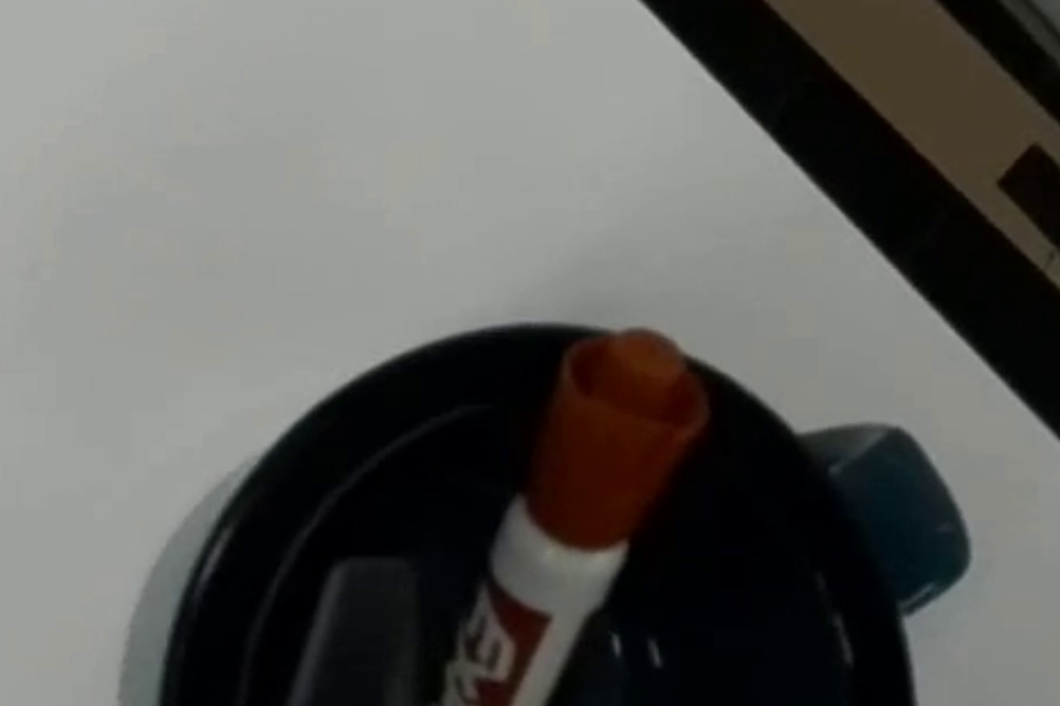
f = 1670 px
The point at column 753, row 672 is 7.0 cm above the tabletop.
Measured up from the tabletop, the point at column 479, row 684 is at 7.0 cm.
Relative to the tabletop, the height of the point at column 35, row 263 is 0.0 cm.
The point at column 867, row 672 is 8.9 cm above the tabletop.
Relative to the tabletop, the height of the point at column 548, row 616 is 8.3 cm.
